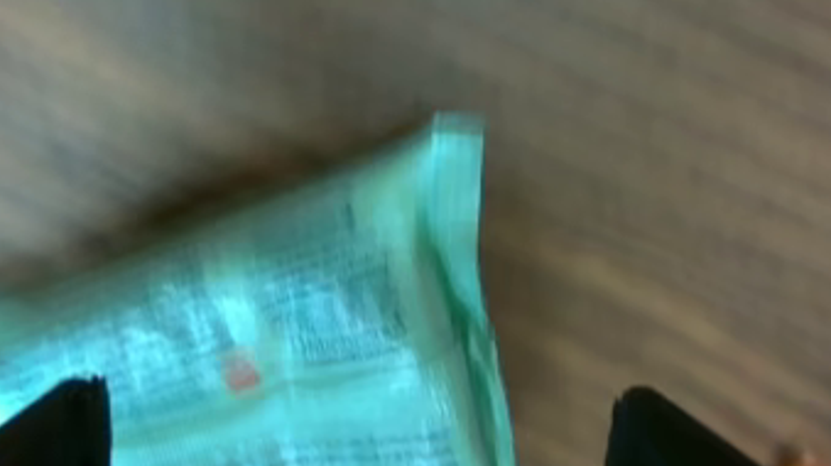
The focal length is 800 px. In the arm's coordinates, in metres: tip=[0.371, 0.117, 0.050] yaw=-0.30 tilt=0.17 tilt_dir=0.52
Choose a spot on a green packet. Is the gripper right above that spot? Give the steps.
Green packet: pixel (288, 344)
Going straight down, the gripper lands at: (337, 267)
Error right in the image ≈ -0.009 m
Error up in the image ≈ -0.014 m
Image right, in the arm's axes = (cos(yaw), sin(yaw)) = (cos(-0.30), sin(-0.30)) = (0.955, -0.296)
Image up, in the arm's axes = (-sin(yaw), cos(yaw)) = (0.296, 0.955)
Move = error right × image right + error up × image up = -0.009 × (0.955, -0.296) + (-0.014) × (0.296, 0.955) = (-0.013, -0.011) m
Goal = tip + move = (0.371, 0.117) + (-0.013, -0.011) = (0.358, 0.106) m
Length of the move = √((-0.013)² + (-0.011)²) = 0.017 m
Lined up (within 0.02 m)? 0.017 < 0.02, so yes
